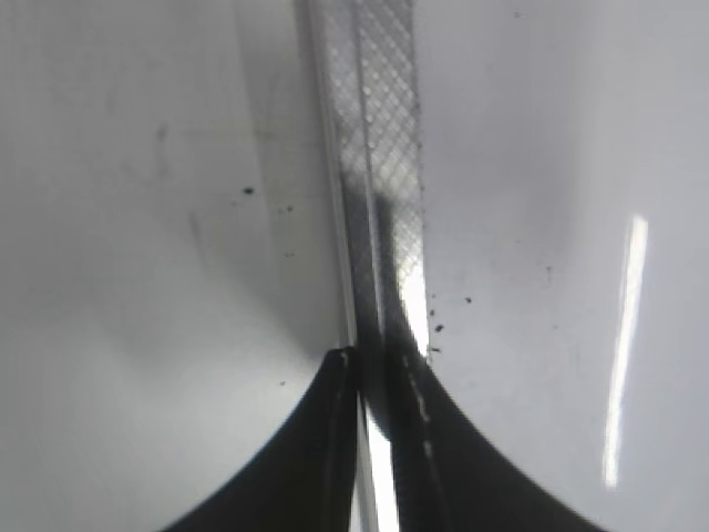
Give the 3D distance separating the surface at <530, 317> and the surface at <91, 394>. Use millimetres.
107 mm or so.
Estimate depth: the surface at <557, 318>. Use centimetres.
Its depth is about 13.5 cm.
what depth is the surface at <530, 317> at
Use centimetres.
Its depth is about 13.4 cm.
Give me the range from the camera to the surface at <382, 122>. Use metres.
It's roughly 0.109 m from the lens.
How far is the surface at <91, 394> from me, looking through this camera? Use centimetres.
Close to 13.0 cm.
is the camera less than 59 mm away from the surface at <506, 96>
No.
